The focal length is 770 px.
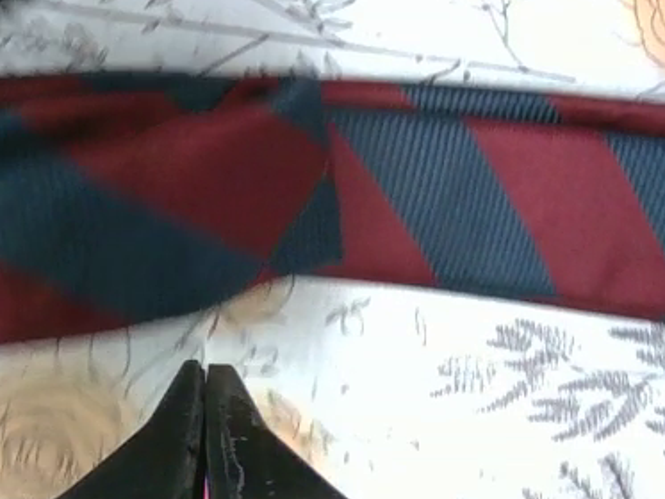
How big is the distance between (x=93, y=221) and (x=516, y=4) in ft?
0.332

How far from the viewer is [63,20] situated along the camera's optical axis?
150 mm

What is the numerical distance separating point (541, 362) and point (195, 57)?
97 millimetres

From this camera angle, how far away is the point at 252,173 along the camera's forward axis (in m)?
0.127

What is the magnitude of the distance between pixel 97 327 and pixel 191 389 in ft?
0.061

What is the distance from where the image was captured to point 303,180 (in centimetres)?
13.7

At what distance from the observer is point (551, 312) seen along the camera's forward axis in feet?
0.565

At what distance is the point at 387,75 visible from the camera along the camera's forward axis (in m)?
0.163

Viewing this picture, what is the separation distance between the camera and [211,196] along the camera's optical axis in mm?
122

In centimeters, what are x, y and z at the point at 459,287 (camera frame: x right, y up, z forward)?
(2.5, -0.8, 16.1)

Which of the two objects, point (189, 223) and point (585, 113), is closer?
point (189, 223)

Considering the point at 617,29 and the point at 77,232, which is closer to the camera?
the point at 77,232

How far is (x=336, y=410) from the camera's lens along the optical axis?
164 millimetres

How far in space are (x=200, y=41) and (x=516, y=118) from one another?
0.065 m

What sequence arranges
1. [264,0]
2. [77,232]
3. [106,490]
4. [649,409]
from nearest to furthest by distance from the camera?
[106,490] < [77,232] < [264,0] < [649,409]

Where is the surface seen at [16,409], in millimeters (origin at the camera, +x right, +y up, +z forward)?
(-66, -33, 152)

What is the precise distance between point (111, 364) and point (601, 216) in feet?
0.334

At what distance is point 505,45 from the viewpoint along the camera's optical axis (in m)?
0.167

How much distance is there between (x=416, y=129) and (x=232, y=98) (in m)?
0.035

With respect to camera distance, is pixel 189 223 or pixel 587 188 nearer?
pixel 189 223

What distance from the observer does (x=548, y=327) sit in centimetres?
17.2

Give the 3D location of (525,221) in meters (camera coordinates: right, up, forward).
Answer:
(0.036, 0.005, 0.157)

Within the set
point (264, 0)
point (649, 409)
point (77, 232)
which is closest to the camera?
point (77, 232)
